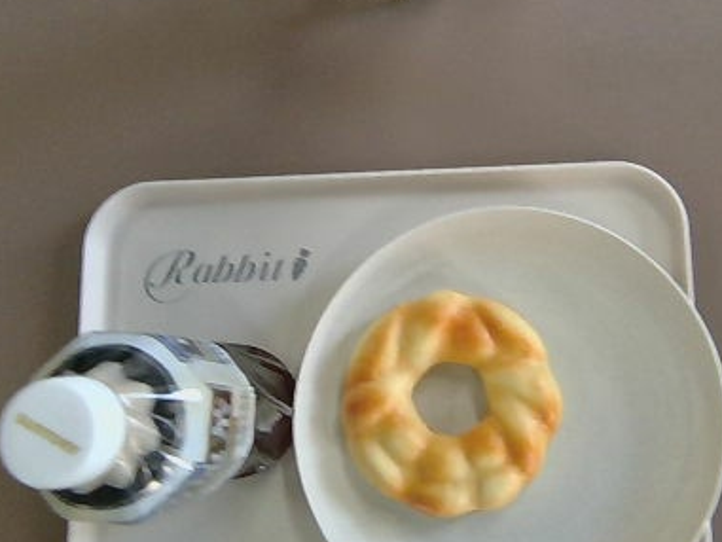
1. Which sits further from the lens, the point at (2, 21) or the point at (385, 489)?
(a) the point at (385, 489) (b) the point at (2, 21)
b
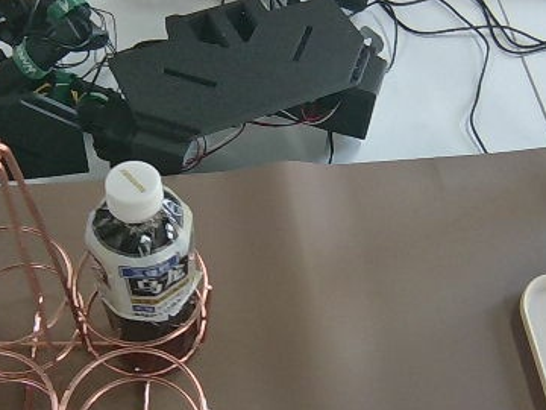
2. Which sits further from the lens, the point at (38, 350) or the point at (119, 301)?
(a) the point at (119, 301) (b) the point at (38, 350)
b
